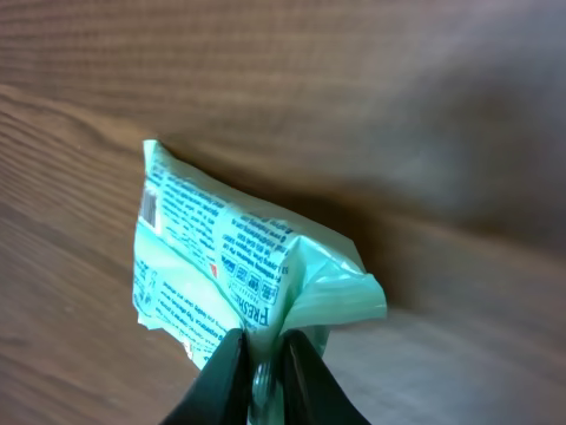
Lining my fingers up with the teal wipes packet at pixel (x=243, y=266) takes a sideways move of 6 millimetres to the left.
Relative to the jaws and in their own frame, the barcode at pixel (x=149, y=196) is 48 millimetres to the left, 11 millimetres up and 73 millimetres forward.
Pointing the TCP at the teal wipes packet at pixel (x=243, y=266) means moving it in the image up.
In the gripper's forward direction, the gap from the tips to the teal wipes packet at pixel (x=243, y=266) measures 23 millimetres.
